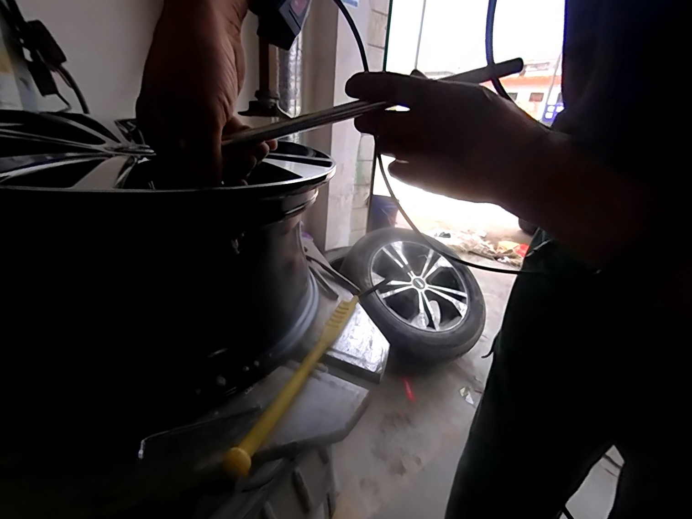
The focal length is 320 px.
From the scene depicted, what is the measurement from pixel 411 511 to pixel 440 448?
206 mm

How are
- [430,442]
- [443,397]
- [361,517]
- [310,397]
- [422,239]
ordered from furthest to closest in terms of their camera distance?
[422,239]
[443,397]
[430,442]
[361,517]
[310,397]

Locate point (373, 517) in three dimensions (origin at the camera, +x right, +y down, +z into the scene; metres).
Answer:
(0.069, 0.654, 0.818)

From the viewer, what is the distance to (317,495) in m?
0.55

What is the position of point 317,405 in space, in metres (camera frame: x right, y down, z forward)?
(-0.026, 0.134, 0.296)

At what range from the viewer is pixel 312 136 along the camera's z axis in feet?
5.23

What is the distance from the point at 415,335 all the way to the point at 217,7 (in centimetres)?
108.0

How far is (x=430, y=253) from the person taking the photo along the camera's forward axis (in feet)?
4.71

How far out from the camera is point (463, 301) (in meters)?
1.31

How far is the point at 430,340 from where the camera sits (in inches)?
45.62

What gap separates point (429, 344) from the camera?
3.760 ft

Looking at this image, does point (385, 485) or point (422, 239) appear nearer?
point (385, 485)

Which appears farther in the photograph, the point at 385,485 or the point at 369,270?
the point at 369,270

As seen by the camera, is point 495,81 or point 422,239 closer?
point 495,81

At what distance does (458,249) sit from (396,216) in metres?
0.57

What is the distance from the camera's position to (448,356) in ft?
3.77

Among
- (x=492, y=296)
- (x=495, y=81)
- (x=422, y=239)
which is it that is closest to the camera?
(x=495, y=81)

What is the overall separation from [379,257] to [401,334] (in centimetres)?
34.1

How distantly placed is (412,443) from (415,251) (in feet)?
2.45

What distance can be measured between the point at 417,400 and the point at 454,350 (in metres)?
0.23

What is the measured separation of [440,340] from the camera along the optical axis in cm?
116.6

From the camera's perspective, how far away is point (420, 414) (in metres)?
1.13

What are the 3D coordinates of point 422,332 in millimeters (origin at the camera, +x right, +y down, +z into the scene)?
(276, 265, 1164)
